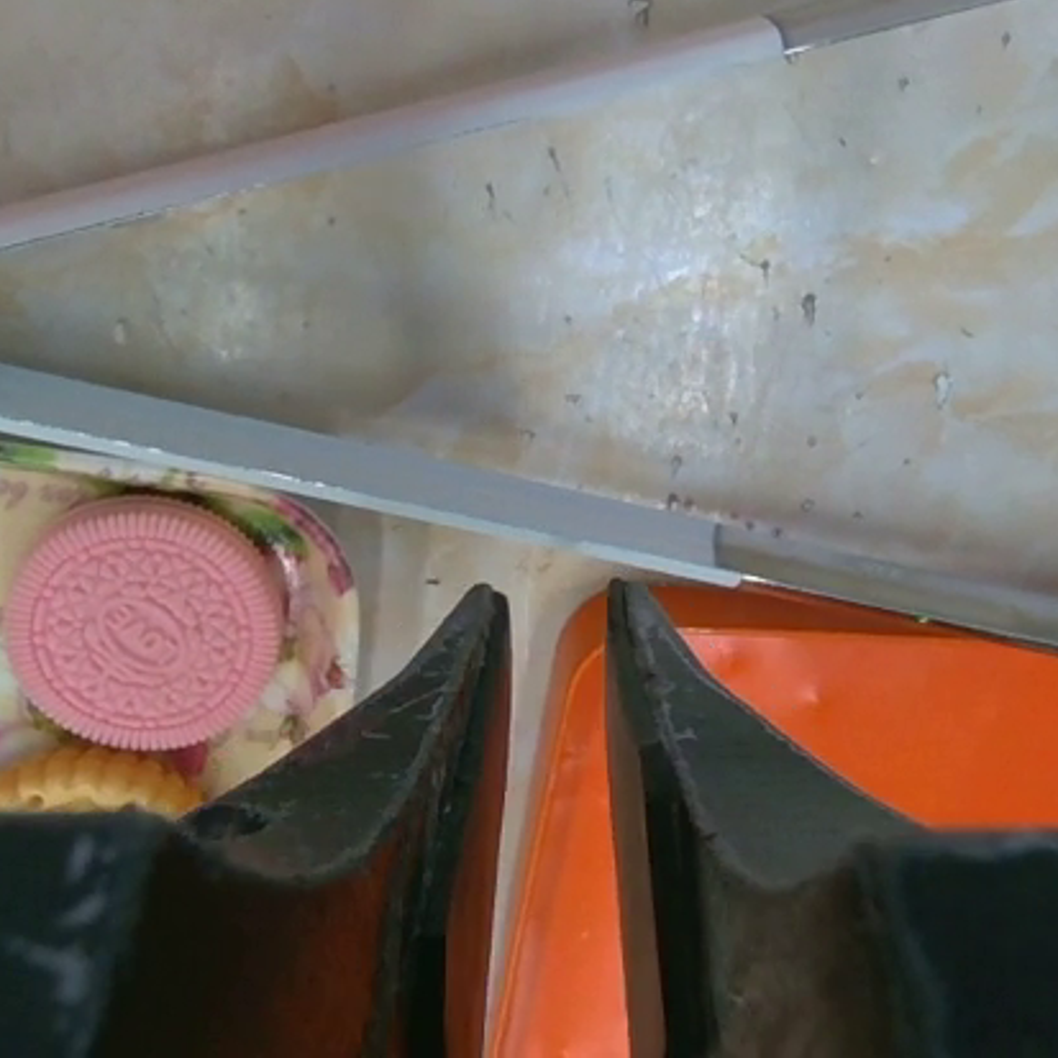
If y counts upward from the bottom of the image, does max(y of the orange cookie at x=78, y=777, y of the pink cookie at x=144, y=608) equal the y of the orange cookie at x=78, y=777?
no
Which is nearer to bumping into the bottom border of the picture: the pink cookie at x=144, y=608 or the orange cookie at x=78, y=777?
the orange cookie
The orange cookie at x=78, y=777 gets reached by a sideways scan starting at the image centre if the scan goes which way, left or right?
left
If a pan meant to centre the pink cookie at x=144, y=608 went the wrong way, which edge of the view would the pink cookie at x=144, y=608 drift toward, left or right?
left
